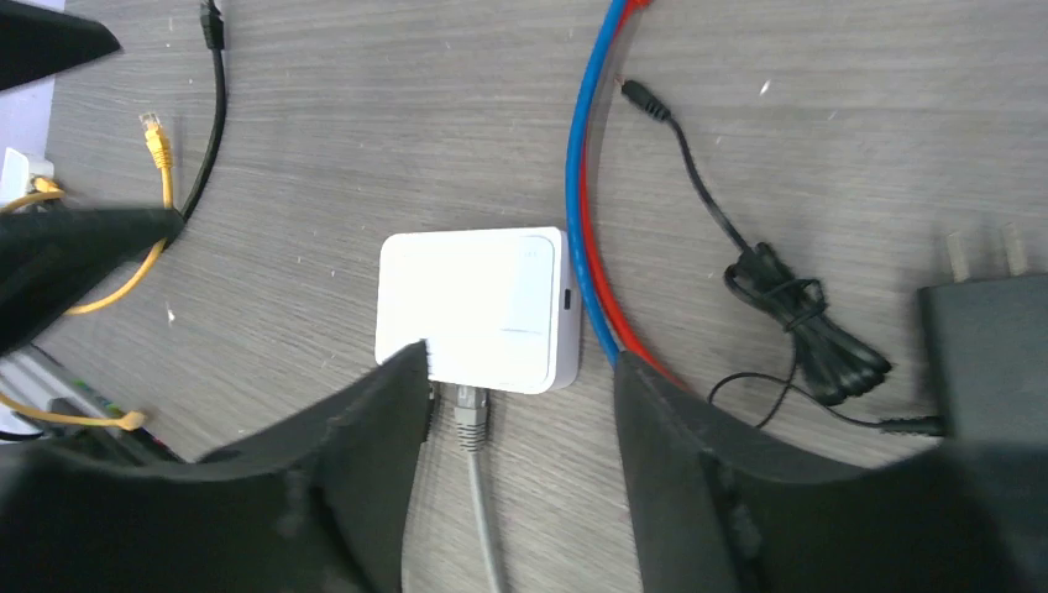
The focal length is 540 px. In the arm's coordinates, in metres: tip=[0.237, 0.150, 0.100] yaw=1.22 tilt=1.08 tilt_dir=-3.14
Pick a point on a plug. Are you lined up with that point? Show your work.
Plug: pixel (984, 315)
Spot straight below the gripper: (632, 355)
Gap right in the image: about 0.111 m
Gap up in the image: about 0.013 m
Image right, in the arm's axes = (cos(yaw), sin(yaw)) = (cos(1.22), sin(1.22)) = (0.344, 0.939)
Image up, in the arm's axes = (-sin(yaw), cos(yaw)) = (-0.939, 0.344)
Move = gap right * image right + gap up * image up = 0.111 * (0.344, 0.939) + 0.013 * (-0.939, 0.344) = (0.026, 0.109) m
New position = tip + move = (0.237, 0.150) + (0.026, 0.109) = (0.263, 0.259) m
Distance to move = sqrt(0.026^2 + 0.109^2) = 0.112 m
Lined up (within 0.02 m)? 0.112 >= 0.02, so no
